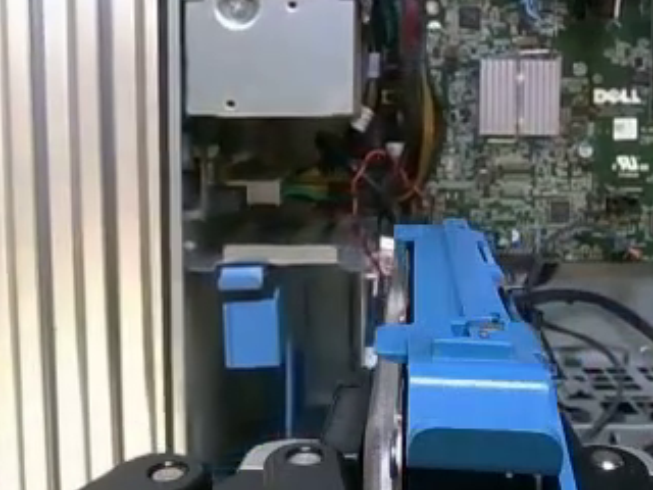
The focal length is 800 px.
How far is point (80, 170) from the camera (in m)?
0.469
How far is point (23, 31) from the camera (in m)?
0.461
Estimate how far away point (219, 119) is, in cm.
32.6
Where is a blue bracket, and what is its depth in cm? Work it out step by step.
Pixel: (252, 305)
Edge pixels: (246, 264), (256, 368)
Apparent size = √((256 − 246)² + (368 − 264)²) = 104 px
True size ≈ 4.1 cm
Distance from the camera = focal length × true size ÷ apparent size = 800 × 4.1 ÷ 104 = 31.5 cm
